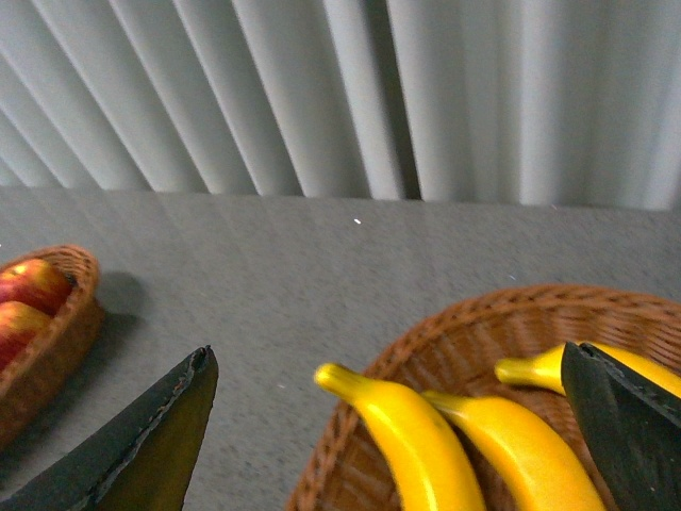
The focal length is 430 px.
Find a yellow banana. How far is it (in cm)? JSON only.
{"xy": [545, 476], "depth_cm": 19.0}
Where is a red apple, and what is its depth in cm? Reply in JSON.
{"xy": [32, 282], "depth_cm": 45.8}
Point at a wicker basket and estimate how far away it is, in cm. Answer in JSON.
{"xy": [450, 351], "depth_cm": 28.4}
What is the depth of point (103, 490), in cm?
6.2
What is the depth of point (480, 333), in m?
0.284
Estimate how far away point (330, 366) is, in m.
0.255
